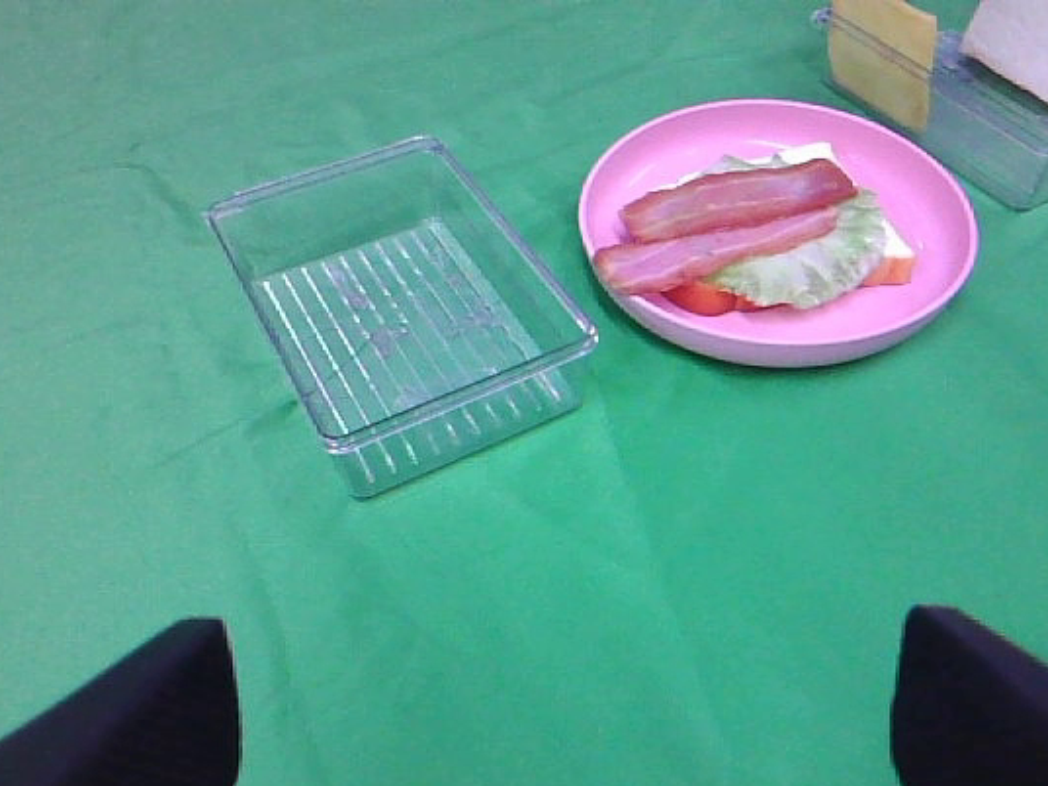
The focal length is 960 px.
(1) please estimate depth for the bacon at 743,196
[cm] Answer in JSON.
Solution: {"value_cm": 52.6}
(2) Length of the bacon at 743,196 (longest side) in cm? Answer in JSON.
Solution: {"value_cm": 12.8}
